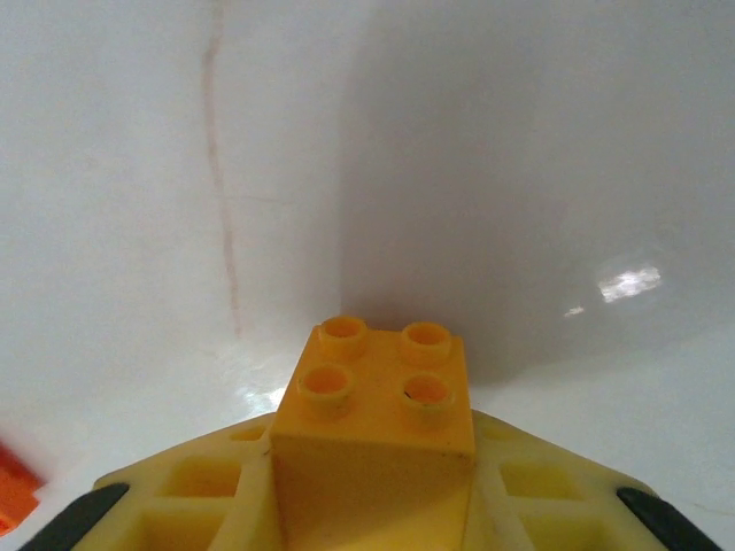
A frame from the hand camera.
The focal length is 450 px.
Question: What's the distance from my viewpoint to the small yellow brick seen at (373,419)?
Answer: 7.2 cm

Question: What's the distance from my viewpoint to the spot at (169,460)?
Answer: 7.0 cm

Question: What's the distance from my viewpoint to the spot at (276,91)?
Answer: 8.6 cm

